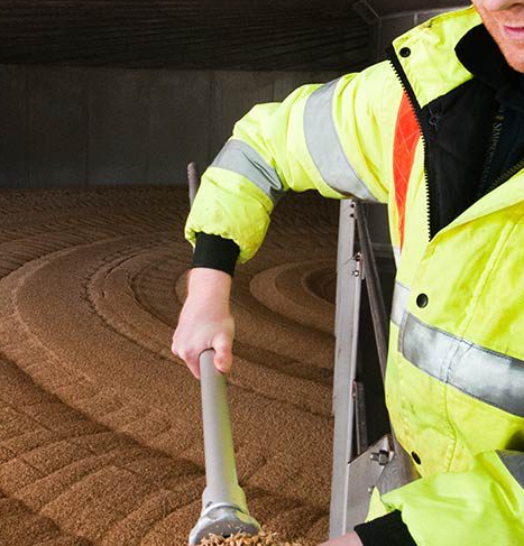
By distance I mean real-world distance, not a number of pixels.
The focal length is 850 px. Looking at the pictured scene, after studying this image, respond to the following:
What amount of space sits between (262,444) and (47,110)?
10932 mm

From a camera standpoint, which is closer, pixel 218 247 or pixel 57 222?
pixel 218 247

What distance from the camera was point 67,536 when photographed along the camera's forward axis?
3322 millimetres

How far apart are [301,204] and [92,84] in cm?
436

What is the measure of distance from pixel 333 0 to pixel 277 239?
111 inches

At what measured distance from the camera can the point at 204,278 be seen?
5.35 ft

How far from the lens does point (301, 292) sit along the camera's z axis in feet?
23.2

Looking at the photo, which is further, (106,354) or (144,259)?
(144,259)

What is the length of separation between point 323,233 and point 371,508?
28.0 feet

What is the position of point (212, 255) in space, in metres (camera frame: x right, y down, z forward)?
(-0.10, -0.04, 1.64)

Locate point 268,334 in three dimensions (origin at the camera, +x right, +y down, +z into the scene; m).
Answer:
(0.05, 0.42, 5.86)

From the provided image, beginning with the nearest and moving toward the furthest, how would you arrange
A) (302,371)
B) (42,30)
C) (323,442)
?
(323,442) < (302,371) < (42,30)

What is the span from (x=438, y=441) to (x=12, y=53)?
12.0 m

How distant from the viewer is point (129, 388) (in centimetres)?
479

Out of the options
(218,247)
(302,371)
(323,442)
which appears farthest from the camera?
(302,371)

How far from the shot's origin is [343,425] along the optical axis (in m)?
2.62

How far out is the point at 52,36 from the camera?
10.5 metres

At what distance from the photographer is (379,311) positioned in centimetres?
186

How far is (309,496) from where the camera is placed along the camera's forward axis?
3.68 m

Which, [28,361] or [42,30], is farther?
[42,30]

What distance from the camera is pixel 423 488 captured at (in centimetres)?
100

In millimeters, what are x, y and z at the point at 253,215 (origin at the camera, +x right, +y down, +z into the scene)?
(-18, -113, 1663)

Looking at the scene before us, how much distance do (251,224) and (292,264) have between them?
6.57 m
